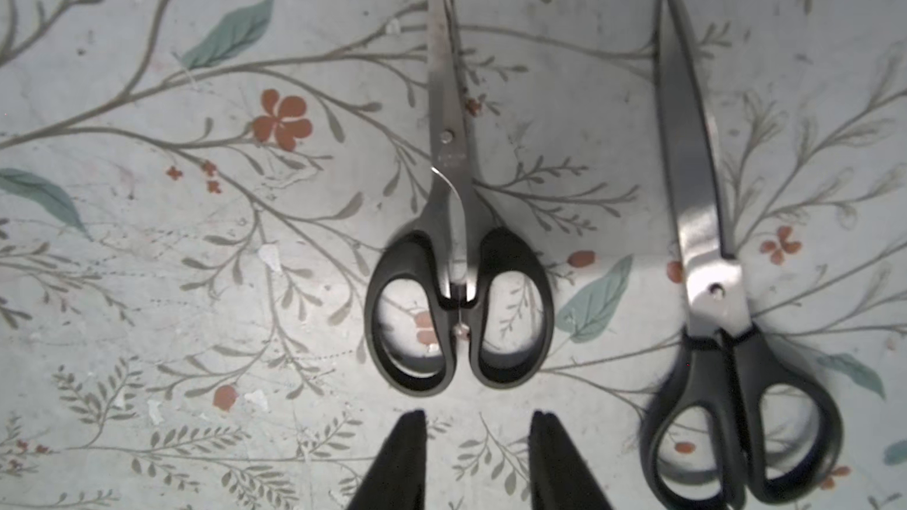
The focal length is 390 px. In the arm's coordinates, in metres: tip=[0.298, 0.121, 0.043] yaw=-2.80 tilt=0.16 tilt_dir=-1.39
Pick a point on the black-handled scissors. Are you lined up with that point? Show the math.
Black-handled scissors: pixel (726, 368)
Going straight down, the gripper lands at: (481, 339)
Gap right in the image ≈ 0.079 m
Gap up in the image ≈ -0.007 m
Image right, in the arm's axes = (cos(yaw), sin(yaw)) = (cos(-2.80), sin(-2.80)) = (-0.942, -0.335)
Image up, in the arm's axes = (-sin(yaw), cos(yaw)) = (0.335, -0.942)
Move = gap right · image right + gap up · image up = 0.079 · (-0.942, -0.335) + (-0.007) · (0.335, -0.942) = (-0.077, -0.020) m
Target = tip + move = (0.298, 0.121) + (-0.077, -0.020) = (0.221, 0.101) m
Distance to move = √((-0.077)² + (-0.020)²) = 0.080 m
Lined up (within 0.02 m)? 0.080 ≥ 0.02, so no
